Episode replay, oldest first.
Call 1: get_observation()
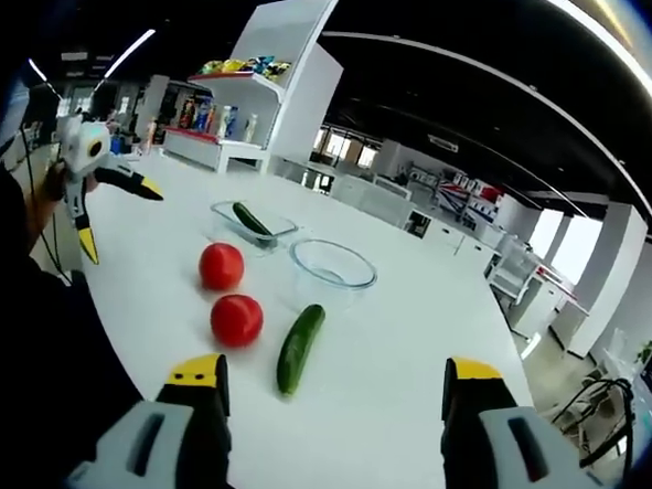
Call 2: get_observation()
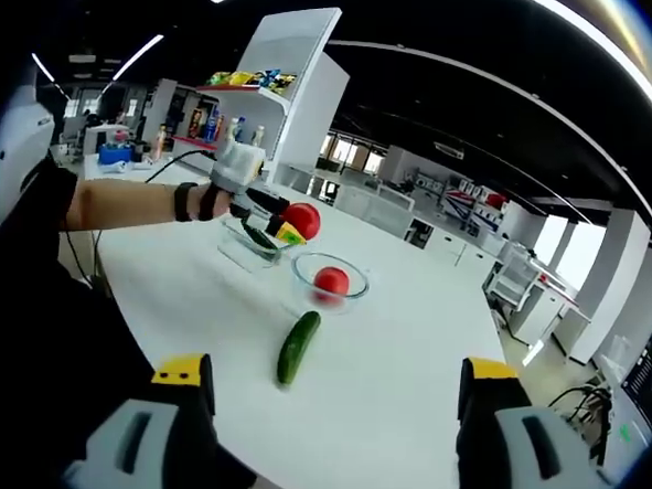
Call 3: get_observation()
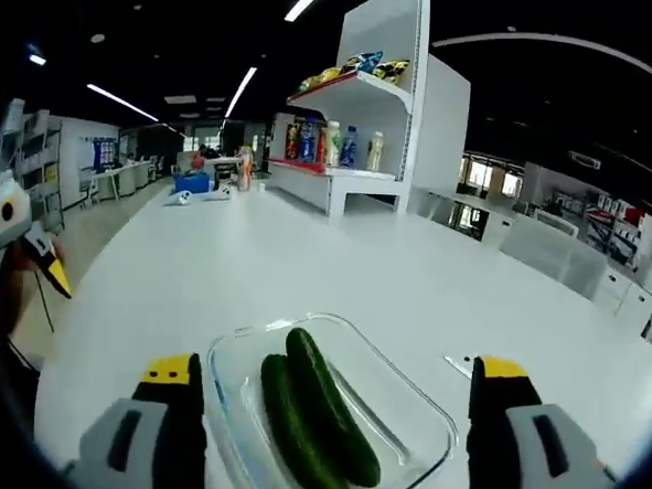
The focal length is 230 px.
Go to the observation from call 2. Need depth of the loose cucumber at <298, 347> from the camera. ~12.3 in.
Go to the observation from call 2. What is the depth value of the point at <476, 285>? ~36.0 in.
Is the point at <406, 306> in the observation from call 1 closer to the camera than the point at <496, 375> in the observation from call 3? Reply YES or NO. NO.
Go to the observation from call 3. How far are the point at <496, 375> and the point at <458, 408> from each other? ~6.7 in.
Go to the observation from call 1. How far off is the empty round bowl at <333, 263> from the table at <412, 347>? ~9.1 in.
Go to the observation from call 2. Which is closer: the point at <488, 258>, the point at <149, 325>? The point at <149, 325>.
